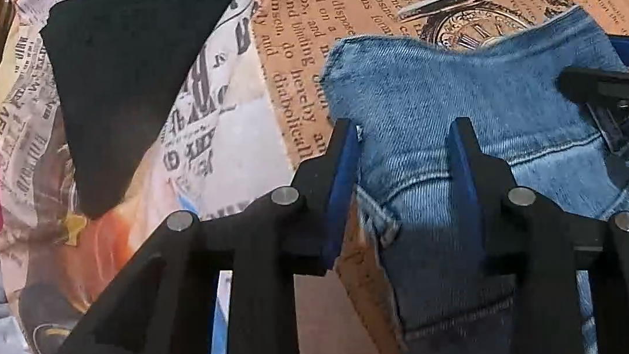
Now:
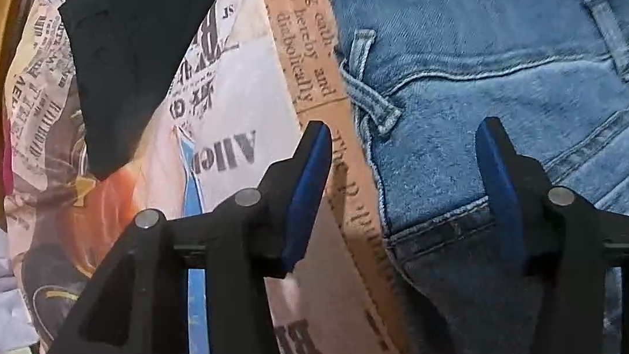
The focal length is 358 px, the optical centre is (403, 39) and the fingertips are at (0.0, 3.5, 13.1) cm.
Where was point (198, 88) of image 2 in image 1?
[192, 141]
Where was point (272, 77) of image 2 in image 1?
[271, 141]
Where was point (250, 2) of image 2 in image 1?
[245, 60]
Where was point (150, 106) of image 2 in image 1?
[140, 147]
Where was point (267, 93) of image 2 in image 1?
[267, 158]
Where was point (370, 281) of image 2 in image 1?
[380, 340]
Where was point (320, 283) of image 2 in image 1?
[335, 342]
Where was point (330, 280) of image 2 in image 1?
[343, 339]
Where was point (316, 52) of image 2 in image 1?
[314, 116]
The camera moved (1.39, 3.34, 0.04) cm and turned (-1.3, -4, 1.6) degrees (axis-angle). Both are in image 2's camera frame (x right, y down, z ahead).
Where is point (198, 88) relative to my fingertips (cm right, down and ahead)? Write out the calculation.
In image 1: (192, 141)
Lens distortion: too large to triangulate
Estimated depth ≈ 21.4 cm
Right of the camera ≈ -14.0 cm
Down from the camera ≈ 3.3 cm
From the fingertips = (right, down, depth) - fingertips = (-14.0, 3.3, 21.4) - (0.0, 3.5, 13.1) = (-14.0, -0.2, 8.3) cm
Is that point where the fingertips would close? no
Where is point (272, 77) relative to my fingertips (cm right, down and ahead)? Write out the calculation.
In image 1: (271, 141)
Lens distortion: too large to triangulate
Estimated depth ≈ 18.6 cm
Right of the camera ≈ -7.2 cm
Down from the camera ≈ 2.1 cm
From the fingertips = (right, down, depth) - fingertips = (-7.2, 2.1, 18.6) - (0.0, 3.5, 13.1) = (-7.2, -1.4, 5.5) cm
Is that point where the fingertips would close? no
